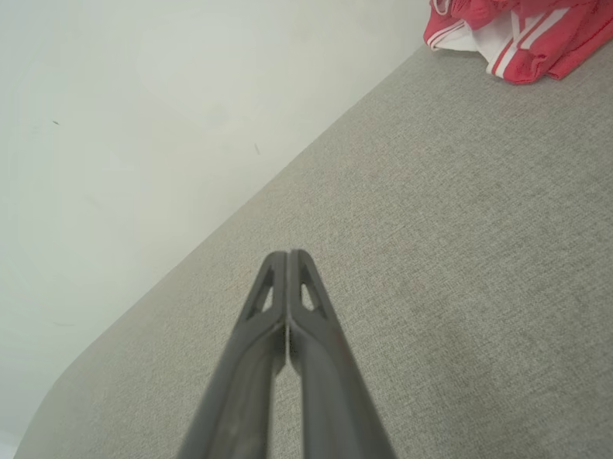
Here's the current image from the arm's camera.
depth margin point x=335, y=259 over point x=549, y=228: 88 mm
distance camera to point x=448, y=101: 292 mm
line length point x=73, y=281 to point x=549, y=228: 813 mm
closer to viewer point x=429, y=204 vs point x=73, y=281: Point x=429, y=204
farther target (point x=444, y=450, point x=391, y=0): Point x=391, y=0
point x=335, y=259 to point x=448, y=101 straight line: 149 mm
